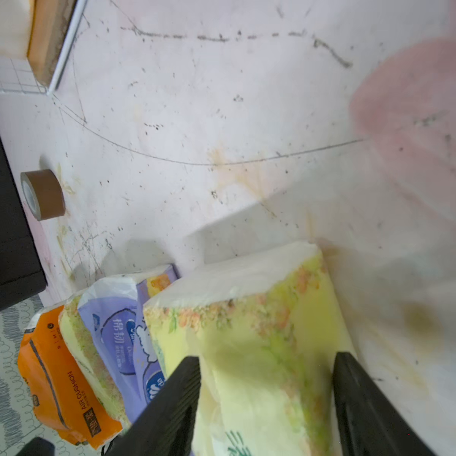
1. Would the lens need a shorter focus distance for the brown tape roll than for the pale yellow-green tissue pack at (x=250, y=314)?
no
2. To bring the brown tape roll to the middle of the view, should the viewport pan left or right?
left
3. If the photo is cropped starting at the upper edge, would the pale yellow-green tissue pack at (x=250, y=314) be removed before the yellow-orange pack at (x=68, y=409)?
yes
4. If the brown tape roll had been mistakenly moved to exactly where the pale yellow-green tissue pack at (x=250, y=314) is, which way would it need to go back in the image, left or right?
left
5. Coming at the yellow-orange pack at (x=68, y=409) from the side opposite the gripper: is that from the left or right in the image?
left
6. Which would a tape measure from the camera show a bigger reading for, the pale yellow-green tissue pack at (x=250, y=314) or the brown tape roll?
the brown tape roll
